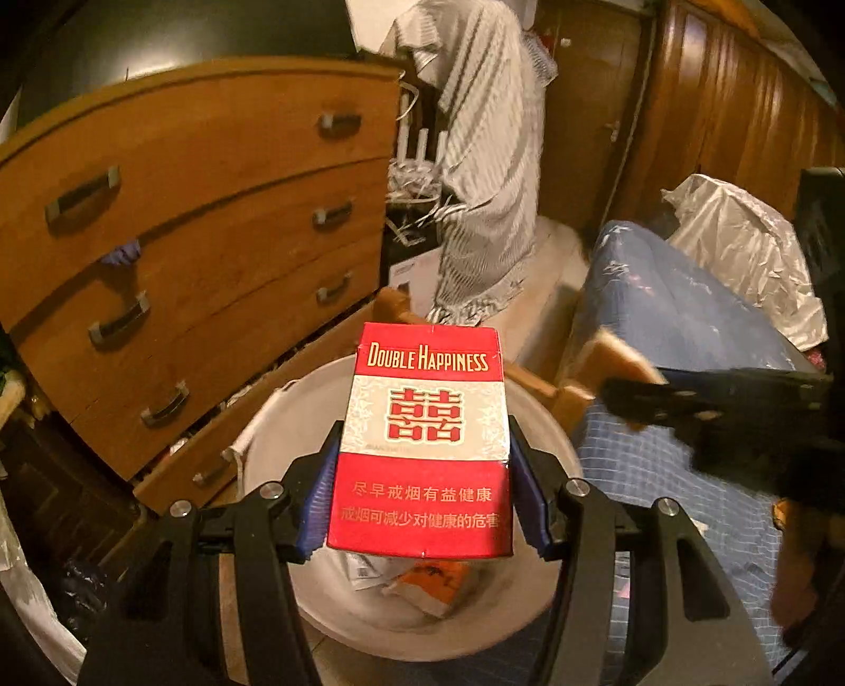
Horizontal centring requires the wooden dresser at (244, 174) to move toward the right.
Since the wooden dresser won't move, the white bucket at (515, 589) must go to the left in the image to meet it.
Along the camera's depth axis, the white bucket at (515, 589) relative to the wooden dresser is closer.
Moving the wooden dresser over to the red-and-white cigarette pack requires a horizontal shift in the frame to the right.
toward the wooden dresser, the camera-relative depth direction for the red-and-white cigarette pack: farther
